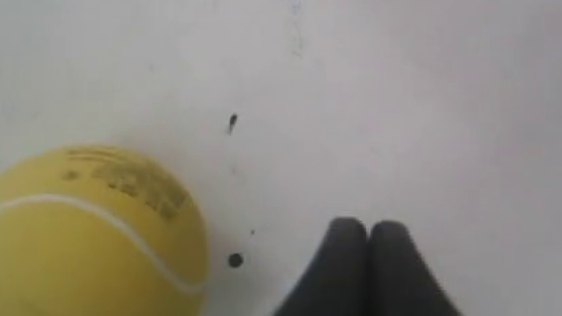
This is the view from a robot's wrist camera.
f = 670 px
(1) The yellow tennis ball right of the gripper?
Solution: No
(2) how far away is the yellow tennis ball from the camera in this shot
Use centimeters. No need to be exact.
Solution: 13 centimeters
